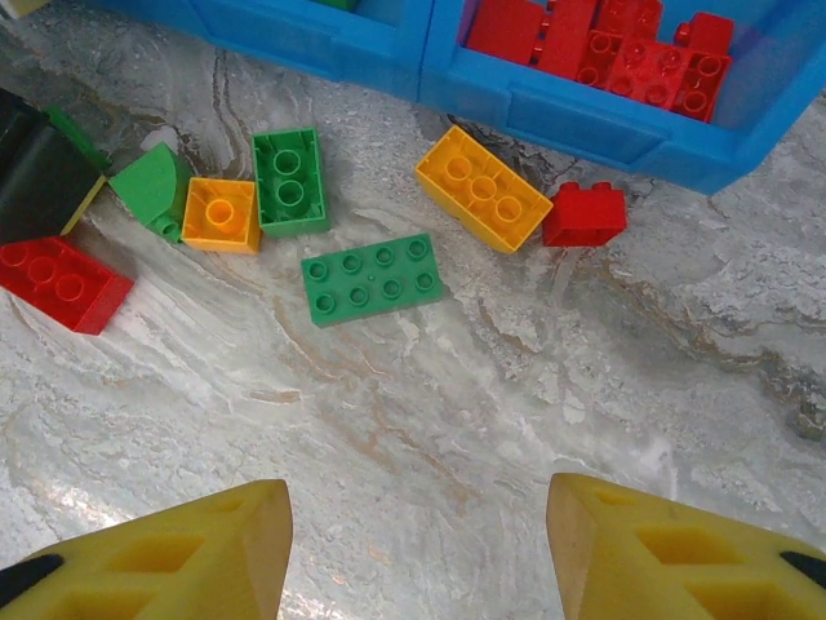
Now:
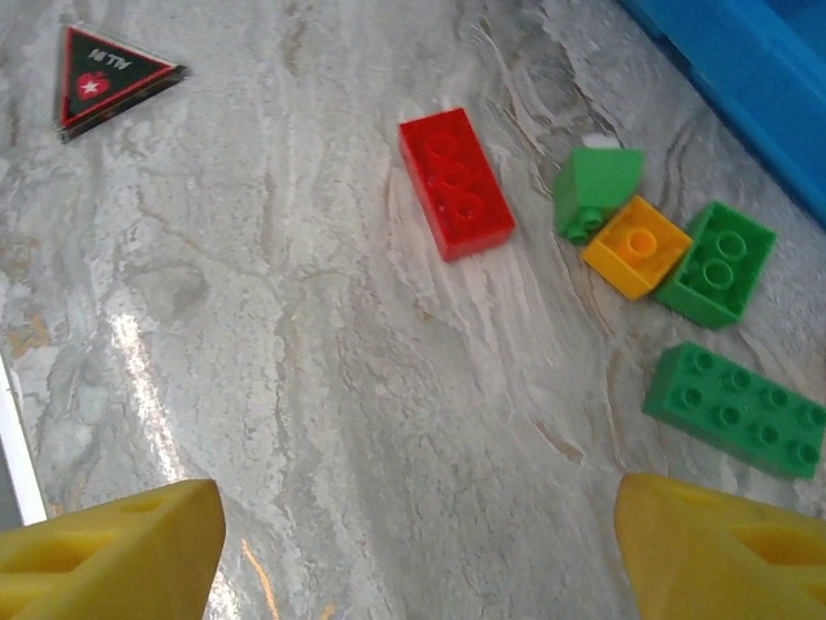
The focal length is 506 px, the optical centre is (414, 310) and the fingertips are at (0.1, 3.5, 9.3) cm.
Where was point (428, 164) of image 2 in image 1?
[17, 276]
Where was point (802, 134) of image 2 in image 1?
[272, 39]
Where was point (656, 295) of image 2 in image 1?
[268, 236]
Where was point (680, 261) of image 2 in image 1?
[256, 205]
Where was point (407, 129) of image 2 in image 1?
out of view
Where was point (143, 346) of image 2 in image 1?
out of view
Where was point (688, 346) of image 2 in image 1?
[304, 265]
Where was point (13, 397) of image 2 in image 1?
out of view
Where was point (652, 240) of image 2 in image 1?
[227, 204]
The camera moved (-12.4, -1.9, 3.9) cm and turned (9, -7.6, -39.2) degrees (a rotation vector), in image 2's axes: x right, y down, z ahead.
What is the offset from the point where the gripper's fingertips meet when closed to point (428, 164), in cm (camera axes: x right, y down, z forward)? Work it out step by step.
Same point in image 1: (17, 276)
Lens distortion: small
Corrected for the turn = (17, 276) rotated by (-9, 7.6, 39.2) degrees = (194, 153)
Parallax in x = 194 - 428 = -234 px
Pixels from centre = 194 - 414 = -220 px
Depth = (focal length * move right - pixels from centre * move ahead) / parallax = (506 * (-12.4) - (-220) * 3.9) / (-234) = (-6274.4 - (-858)) / (-234) = -5416.4 / (-234) = 23.1 cm
Right of the camera = (x - centre x) * depth / focal length = (428 - 414) * 23.1 / 506 = 0.6 cm
Down from the camera = (y - centre y) * depth / focal length = (164 - 310) * 23.1 / 506 = -6.7 cm
Offset = (right, down, depth) - fingertips = (0.6, -6.7, 23.1) - (0.1, 3.5, 9.3) = (0.5, -10.2, 13.8) cm
Between the fingers? no
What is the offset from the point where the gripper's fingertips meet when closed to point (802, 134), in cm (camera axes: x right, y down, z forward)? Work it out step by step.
Same point in image 1: (272, 39)
Lens distortion: small
Corrected for the turn = (272, 39) rotated by (-9, 7.6, 39.2) degrees = (506, 125)
Parallax in x = 506 - 802 = -296 px
Pixels from centre = 506 - 414 = 92 px
Depth = (focal length * move right - pixels from centre * move ahead) / parallax = (506 * (-12.4) - 92 * 3.9) / (-296) = (-6274.4 - 358.8) / (-296) = -6633.2 / (-296) = 22.4 cm
Right of the camera: about 17.4 cm
Down from the camera: about -7.9 cm
Offset = (right, down, depth) - fingertips = (17.4, -7.9, 22.4) - (0.1, 3.5, 9.3) = (17.3, -11.4, 13.1) cm
Between the fingers? no
